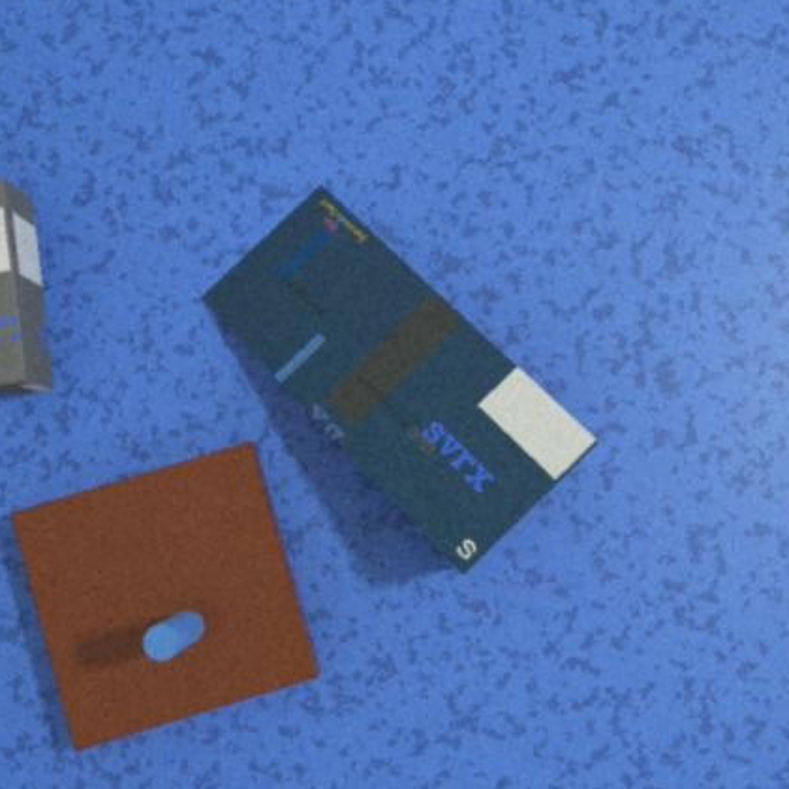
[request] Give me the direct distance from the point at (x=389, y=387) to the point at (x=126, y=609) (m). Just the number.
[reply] 0.103
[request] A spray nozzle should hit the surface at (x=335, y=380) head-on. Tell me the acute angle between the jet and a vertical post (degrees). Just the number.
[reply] 21
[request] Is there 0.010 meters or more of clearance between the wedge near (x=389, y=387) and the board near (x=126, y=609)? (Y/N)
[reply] Y
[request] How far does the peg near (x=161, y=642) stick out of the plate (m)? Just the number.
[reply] 0.043
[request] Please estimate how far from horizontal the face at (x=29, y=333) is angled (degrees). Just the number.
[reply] 89
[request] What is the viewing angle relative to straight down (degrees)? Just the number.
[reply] 5
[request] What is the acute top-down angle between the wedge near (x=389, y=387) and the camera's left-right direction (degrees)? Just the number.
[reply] 46
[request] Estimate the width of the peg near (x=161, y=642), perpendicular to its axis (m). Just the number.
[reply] 0.009
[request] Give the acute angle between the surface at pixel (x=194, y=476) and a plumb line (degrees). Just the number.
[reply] 90
